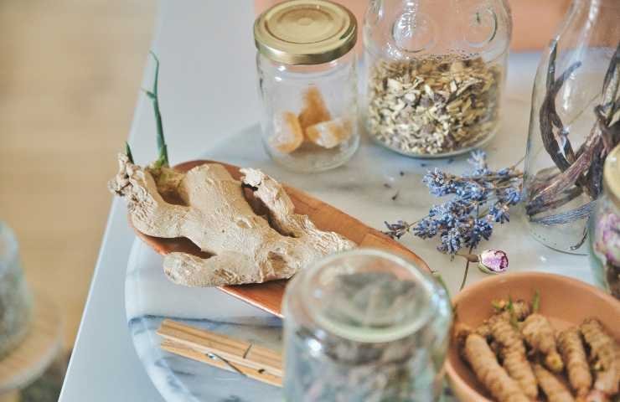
What is the distance between the camera and the lavender sprig, in inches? Just the number.
=> 30.4
From the camera, how far is the green sprout at pixel (x=157, y=117), in inches? Just the number.
=> 30.1
Compute the norm of the vector from the lavender sprig at pixel (x=466, y=204) to the dried ginger root at pixel (x=221, y=224). Give it in inches. Just the number.
=> 5.7
At what distance from the camera does the dried ginger root at pixel (x=221, y=224) appear, in inches? Just the number.
=> 28.7
Let me know the depth of the point at (x=446, y=150). Give it in inches. Just the number.
=> 32.4
